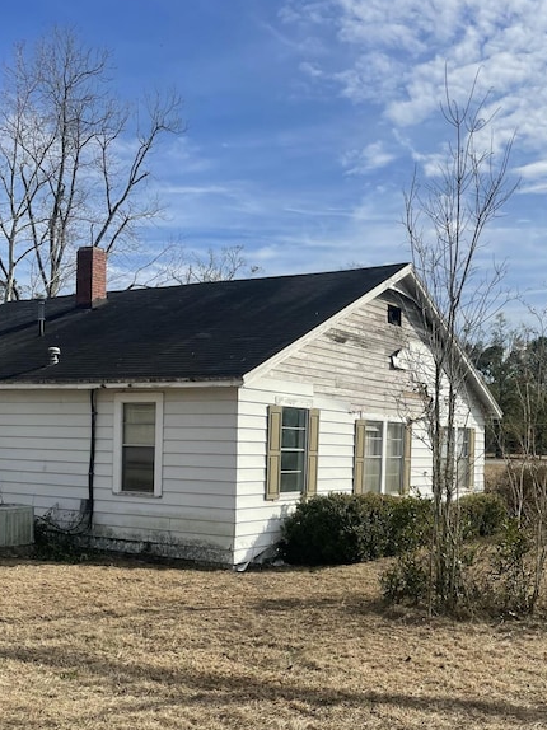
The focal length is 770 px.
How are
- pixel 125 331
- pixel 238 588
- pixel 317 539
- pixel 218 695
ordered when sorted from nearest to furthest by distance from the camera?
pixel 218 695 < pixel 238 588 < pixel 317 539 < pixel 125 331

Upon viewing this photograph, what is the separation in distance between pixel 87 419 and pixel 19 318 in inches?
246

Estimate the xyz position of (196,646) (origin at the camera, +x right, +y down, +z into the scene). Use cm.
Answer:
(-66, 241, 646)

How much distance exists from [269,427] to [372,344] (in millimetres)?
3394

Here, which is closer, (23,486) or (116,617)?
(116,617)

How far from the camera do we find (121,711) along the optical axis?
15.9 feet

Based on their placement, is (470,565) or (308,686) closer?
(308,686)

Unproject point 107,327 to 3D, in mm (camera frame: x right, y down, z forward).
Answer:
(-3024, -666, 14330)

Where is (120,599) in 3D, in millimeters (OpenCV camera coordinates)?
(-1666, 2562, 8312)

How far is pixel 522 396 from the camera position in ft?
27.0

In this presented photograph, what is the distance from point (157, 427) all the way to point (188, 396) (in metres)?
0.77

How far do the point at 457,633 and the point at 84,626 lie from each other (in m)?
3.48

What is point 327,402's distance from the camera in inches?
488

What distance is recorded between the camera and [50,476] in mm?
12376

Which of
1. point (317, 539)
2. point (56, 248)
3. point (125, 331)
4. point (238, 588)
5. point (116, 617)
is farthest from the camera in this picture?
point (56, 248)

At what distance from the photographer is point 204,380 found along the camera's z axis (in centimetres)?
1031

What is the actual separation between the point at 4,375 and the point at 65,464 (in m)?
1.96

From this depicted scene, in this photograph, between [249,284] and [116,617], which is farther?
[249,284]

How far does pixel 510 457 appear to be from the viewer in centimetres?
884

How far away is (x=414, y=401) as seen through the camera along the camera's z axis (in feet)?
47.7

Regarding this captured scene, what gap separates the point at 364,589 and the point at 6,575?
4.51m

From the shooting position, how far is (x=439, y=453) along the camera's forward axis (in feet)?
25.8

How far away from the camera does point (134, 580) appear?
9461 mm
